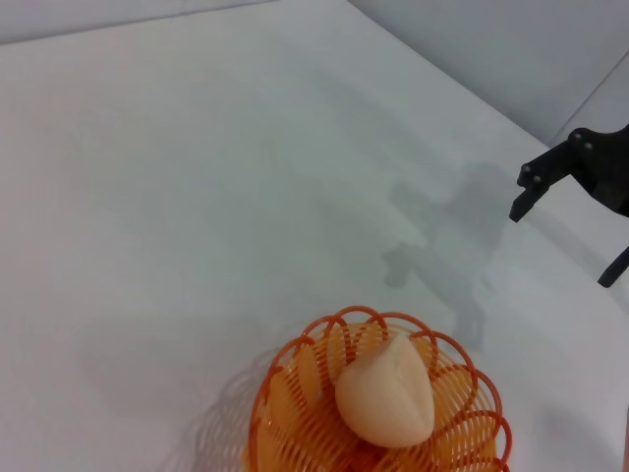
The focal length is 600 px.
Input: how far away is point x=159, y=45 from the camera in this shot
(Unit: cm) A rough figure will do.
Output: 57
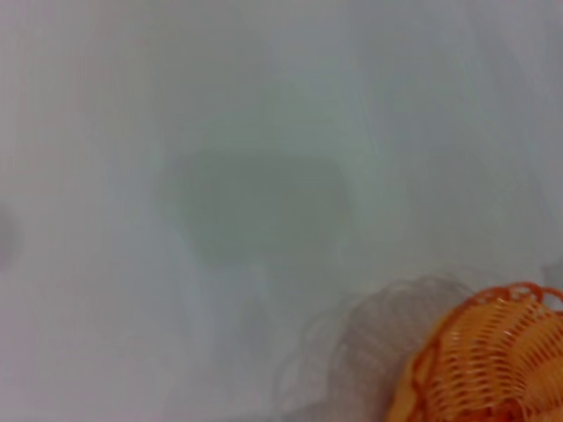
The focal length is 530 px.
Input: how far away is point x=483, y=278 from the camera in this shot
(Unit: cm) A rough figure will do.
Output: 36
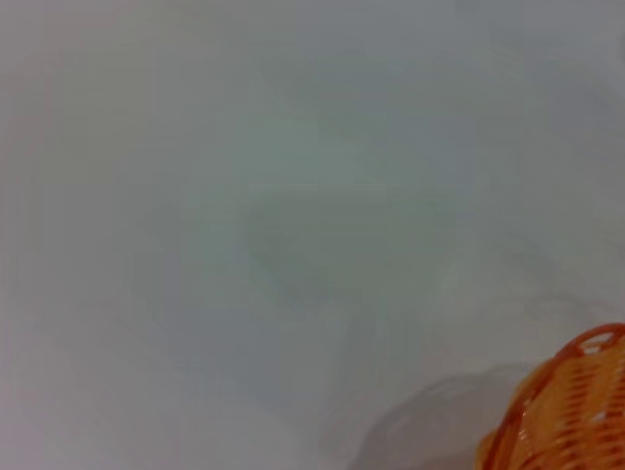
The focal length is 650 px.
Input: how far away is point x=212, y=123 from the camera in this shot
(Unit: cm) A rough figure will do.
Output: 33
